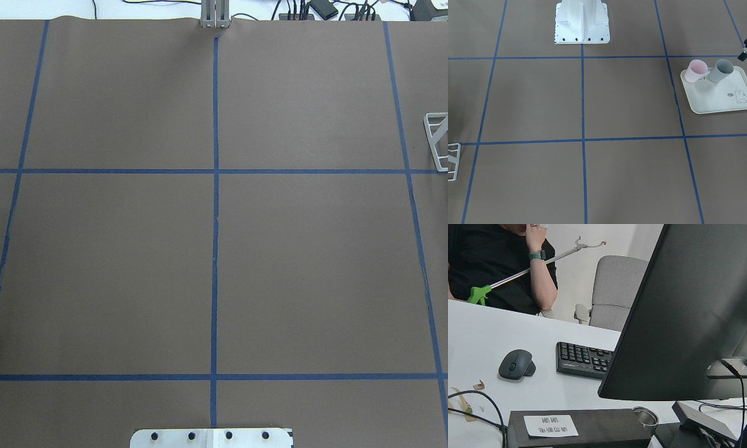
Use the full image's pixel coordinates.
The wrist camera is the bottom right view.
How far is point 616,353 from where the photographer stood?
1.581 ft

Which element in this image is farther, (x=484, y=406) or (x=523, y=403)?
(x=523, y=403)

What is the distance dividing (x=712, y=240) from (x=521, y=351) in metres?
0.492

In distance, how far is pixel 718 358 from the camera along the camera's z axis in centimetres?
55.3

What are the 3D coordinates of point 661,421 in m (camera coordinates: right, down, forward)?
(0.140, 0.187, 0.739)

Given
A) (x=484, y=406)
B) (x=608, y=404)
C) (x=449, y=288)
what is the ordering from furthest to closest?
(x=449, y=288)
(x=608, y=404)
(x=484, y=406)

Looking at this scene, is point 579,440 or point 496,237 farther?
point 496,237

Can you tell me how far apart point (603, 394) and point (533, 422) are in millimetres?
119

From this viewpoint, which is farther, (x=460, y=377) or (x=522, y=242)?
(x=522, y=242)

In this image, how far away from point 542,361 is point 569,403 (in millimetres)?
162

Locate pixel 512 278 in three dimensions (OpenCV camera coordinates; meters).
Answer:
(-0.344, -0.234, 1.379)

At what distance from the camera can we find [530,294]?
4.768 feet

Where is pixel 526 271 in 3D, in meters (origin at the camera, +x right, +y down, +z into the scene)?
(-0.296, -0.271, 1.420)

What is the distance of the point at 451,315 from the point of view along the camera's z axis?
0.912 m

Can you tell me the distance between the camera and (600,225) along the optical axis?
218.6cm

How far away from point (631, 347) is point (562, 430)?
17.5 cm

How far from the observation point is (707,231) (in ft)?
1.370

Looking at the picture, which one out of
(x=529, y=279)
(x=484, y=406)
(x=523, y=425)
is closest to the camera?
(x=523, y=425)

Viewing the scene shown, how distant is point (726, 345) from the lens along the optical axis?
0.541 metres

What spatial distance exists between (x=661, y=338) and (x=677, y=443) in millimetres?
243

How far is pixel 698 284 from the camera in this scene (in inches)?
17.93

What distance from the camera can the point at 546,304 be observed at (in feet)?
4.808

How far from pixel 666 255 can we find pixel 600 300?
4.232 ft
